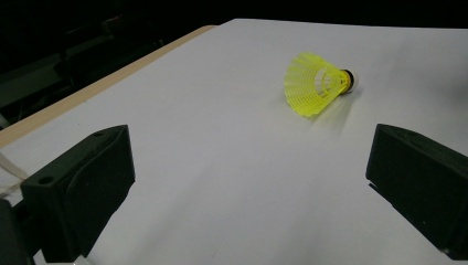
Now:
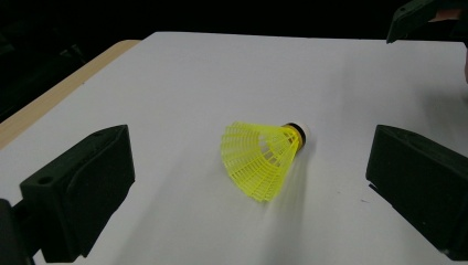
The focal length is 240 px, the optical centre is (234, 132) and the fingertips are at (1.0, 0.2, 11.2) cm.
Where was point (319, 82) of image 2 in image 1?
[375, 54]
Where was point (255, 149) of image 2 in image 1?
[311, 86]
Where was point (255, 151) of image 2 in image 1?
[310, 88]
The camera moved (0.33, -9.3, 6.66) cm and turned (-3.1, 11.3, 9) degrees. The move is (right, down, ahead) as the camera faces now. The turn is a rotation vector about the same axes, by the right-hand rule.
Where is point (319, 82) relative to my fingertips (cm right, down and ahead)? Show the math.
Same point in image 1: (375, 54)
Lens distortion: small
With the camera's turn undone = (375, 54) rotated by (3.1, -11.3, -9) degrees = (306, 30)
Shift in y = 30 − 82 = -52 px
Pixels from centre = 30 − 132 = -102 px
Depth = (focal length × move down − pixels from centre × move ahead) / shift = (240 × (-9.3) − (-102) × 6.66) / (-52) = (-2232 − (-679.32)) / (-52) = -1552.68 / (-52) = 29.9 cm
Right of the camera = (x − centre x) × depth / focal length = (319 − 234) × 29.9 / 240 = 10.6 cm
Down from the camera = (y − centre y) × depth / focal length = (82 − 132) × 29.9 / 240 = -6.2 cm
Offset = (right, down, depth) − fingertips = (10.6, -6.2, 29.9) − (1.0, 0.2, 11.2) = (9.6, -6.4, 18.7) cm
Between the fingers? no
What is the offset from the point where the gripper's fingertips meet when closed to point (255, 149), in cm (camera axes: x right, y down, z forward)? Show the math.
Same point in image 1: (311, 86)
Lens distortion: small
With the camera's turn undone = (311, 86) rotated by (3.1, -11.3, -9) degrees = (253, 67)
Shift in y = 67 − 149 = -82 px
Pixels from centre = 67 − 132 = -65 px
Depth = (focal length × move down − pixels from centre × move ahead) / shift = (240 × (-9.3) − (-65) × 6.66) / (-82) = (-2232 − (-432.9)) / (-82) = -1799.1 / (-82) = 21.9 cm
Right of the camera = (x − centre x) × depth / focal length = (255 − 234) × 21.9 / 240 = 1.9 cm
Down from the camera = (y − centre y) × depth / focal length = (149 − 132) × 21.9 / 240 = 1.6 cm
Offset = (right, down, depth) − fingertips = (1.9, 1.6, 21.9) − (1.0, 0.2, 11.2) = (0.9, 1.4, 10.7) cm
Between the fingers? no
